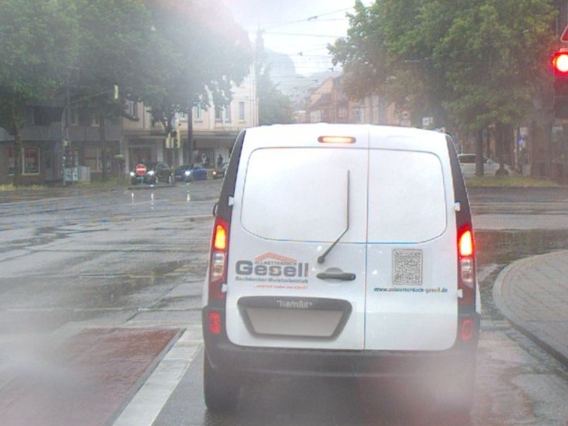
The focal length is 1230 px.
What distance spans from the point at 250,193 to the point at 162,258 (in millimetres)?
647

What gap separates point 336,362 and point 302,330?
277mm

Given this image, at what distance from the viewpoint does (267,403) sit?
293 inches

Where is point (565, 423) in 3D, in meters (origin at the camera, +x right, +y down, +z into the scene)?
(1.68, 1.20, 7.34)

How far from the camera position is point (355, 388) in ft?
24.9

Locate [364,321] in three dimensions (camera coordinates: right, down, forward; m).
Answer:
(0.49, 0.62, 7.39)

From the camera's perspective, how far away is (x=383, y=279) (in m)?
7.42

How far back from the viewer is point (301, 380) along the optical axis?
7.45 m

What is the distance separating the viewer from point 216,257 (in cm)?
754

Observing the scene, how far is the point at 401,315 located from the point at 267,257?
87cm

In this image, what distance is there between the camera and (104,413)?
25.6 feet

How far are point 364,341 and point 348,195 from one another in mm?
837

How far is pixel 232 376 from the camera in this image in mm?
7389

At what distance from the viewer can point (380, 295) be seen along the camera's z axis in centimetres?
739

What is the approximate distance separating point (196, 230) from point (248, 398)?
1.01 meters

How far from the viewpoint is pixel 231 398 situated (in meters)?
7.45

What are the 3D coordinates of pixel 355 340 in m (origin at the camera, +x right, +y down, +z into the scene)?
(0.43, 0.73, 7.38)

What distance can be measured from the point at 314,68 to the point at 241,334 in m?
1.59
